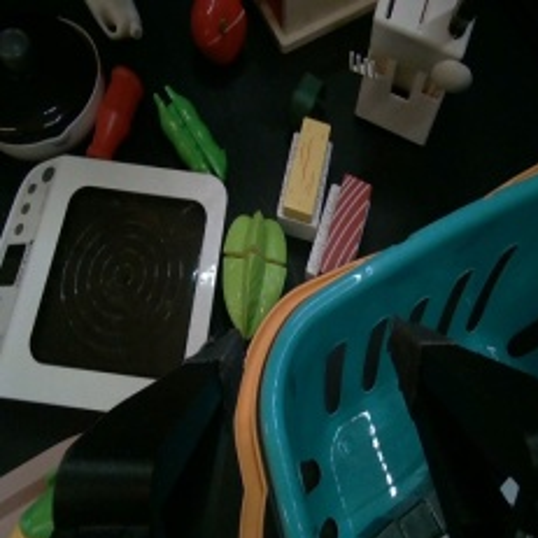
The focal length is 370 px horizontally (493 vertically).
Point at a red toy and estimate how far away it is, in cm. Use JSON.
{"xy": [217, 29], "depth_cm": 36.1}
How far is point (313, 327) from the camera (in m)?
0.198
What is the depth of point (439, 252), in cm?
21.3
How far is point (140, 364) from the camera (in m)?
0.270
